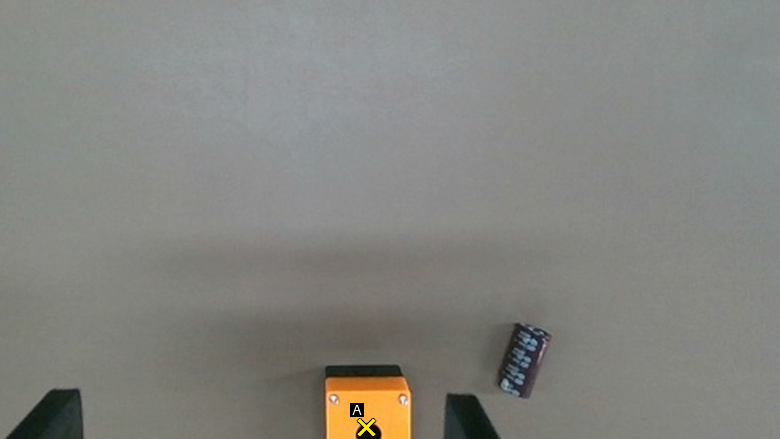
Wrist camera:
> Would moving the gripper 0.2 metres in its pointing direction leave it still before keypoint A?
yes
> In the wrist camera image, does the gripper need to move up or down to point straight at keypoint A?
down
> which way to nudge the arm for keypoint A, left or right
right
